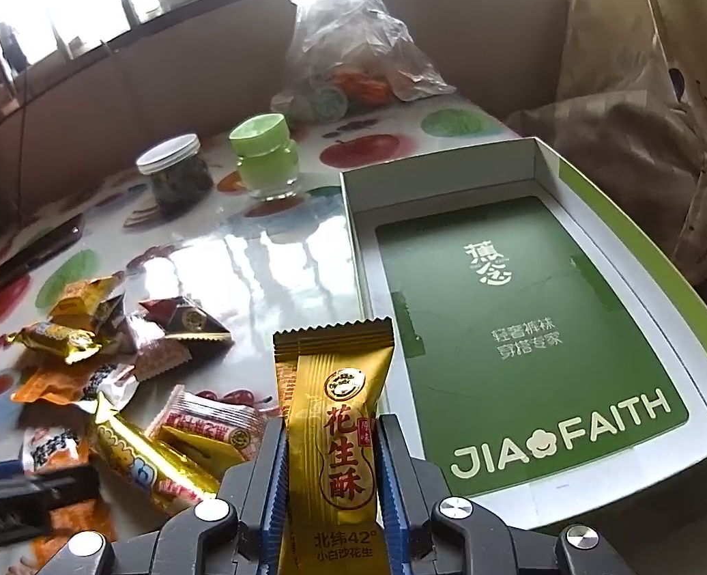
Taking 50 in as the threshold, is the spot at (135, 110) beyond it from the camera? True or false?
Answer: False.
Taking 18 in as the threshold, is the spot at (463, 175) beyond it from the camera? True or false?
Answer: False.
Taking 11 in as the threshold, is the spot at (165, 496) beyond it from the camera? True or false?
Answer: False.
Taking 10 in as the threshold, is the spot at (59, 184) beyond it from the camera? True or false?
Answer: True.
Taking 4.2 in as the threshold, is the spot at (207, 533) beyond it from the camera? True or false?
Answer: False.
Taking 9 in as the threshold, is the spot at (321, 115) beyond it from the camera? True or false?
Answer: True.
